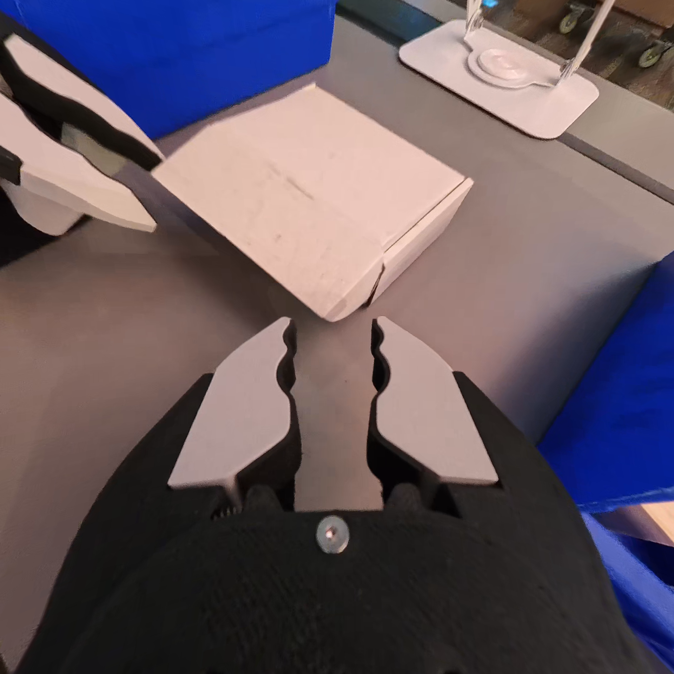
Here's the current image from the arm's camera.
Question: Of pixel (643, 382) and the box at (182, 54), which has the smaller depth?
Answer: That's pixel (643, 382).

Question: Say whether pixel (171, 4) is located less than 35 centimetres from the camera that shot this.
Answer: yep

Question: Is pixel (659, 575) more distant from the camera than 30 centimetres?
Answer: nope

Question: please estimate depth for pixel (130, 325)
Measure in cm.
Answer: The depth is 19.6 centimetres.

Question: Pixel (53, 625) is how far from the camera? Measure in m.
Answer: Roughly 0.043 metres.

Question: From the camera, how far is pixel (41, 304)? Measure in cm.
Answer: The camera is 19.7 centimetres from pixel (41, 304).

